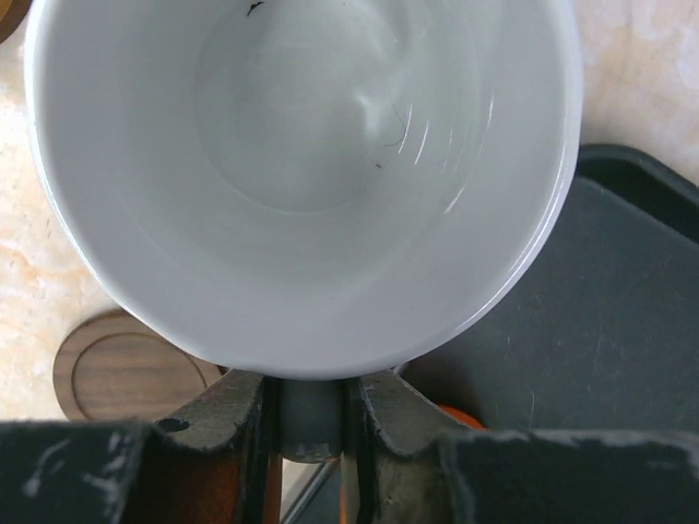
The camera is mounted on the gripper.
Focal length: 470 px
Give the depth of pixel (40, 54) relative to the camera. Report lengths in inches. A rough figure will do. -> 3 inches
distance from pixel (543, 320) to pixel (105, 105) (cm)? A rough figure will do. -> 21 centimeters
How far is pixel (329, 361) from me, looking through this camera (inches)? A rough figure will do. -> 4 inches
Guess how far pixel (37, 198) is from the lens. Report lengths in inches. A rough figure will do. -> 8 inches
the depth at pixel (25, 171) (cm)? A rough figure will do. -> 20 centimeters
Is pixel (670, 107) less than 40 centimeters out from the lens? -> yes
